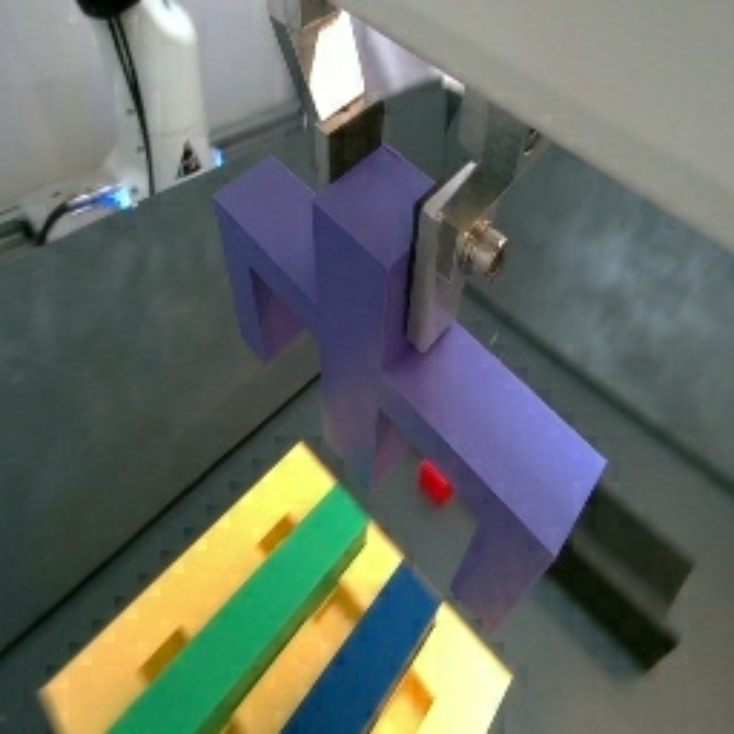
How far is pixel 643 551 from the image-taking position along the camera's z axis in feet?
1.42

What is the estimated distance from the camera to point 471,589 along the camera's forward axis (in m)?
0.17

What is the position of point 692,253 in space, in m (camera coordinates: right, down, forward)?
(0.413, -0.108, 0.549)

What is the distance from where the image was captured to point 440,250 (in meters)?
0.11

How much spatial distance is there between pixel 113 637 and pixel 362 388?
0.902ft

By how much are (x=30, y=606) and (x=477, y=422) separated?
398 mm

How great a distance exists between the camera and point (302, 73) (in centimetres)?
11.9

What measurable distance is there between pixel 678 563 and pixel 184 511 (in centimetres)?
47.2

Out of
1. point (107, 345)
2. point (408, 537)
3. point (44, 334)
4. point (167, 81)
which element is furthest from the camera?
point (167, 81)

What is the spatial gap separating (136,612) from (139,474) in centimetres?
11.2

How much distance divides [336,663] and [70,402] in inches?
10.96

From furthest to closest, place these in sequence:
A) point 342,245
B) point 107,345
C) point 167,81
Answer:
1. point 167,81
2. point 107,345
3. point 342,245

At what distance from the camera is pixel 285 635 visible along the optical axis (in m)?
0.32

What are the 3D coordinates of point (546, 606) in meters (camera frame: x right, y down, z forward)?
(0.176, 0.166, 0.417)

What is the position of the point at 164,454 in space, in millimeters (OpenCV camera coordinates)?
(-185, 61, 429)

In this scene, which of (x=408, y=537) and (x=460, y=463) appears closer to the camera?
(x=460, y=463)

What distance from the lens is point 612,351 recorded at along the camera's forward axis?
1.893 feet

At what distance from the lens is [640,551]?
1.421 ft

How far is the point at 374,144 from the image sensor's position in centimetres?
13.9

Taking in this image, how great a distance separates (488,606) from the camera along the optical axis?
16.3cm

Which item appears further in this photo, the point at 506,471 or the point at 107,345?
the point at 107,345

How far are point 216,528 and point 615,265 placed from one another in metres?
0.54

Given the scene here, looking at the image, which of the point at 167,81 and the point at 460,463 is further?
the point at 167,81
